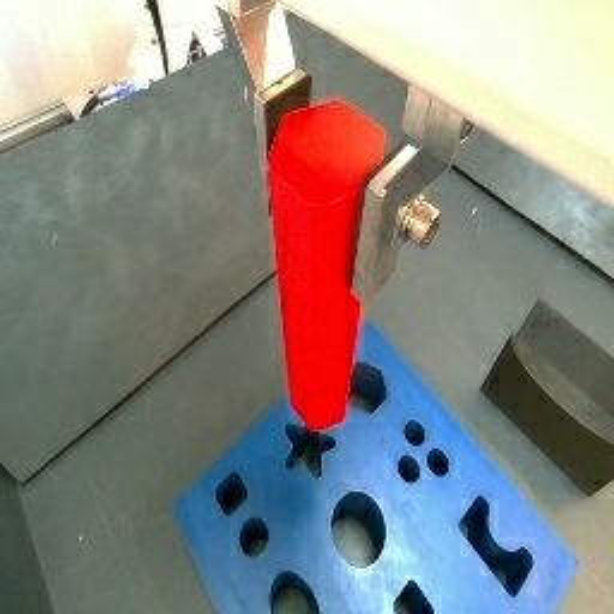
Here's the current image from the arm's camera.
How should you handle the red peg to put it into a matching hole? Keep it upright, align its sides with the hole, and lower it gently.
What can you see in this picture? A metal gripper holds a long red hexagonal peg above a blue board with variously shaped holes, with a dark block with a curved cut-out off to the right on a grey surface.
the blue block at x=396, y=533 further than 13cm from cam yes
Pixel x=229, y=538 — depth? about 29.4cm
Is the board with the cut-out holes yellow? No, the board is blue.
